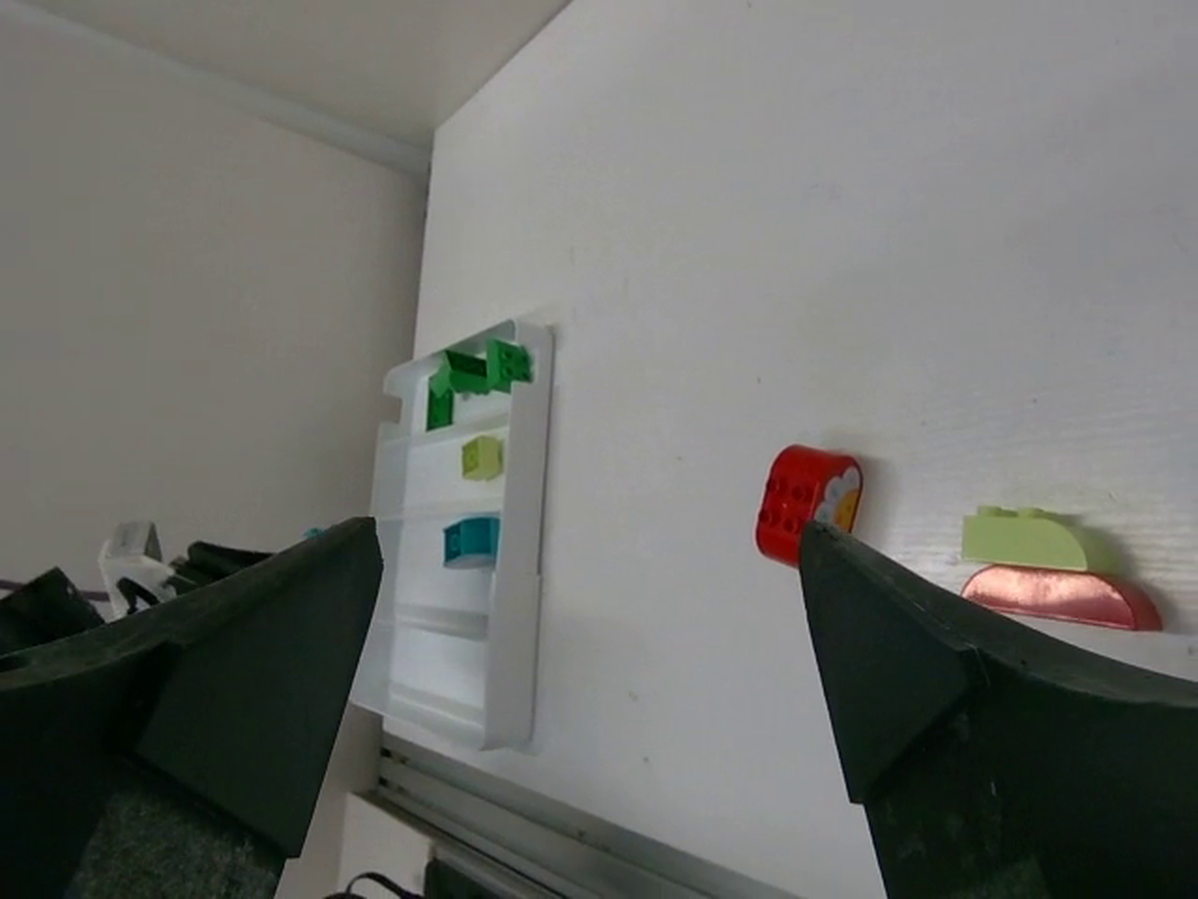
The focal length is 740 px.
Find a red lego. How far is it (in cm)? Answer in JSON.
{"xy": [813, 486], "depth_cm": 36.0}
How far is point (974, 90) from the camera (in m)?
0.364
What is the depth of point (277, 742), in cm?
10.6
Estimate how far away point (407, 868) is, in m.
0.672
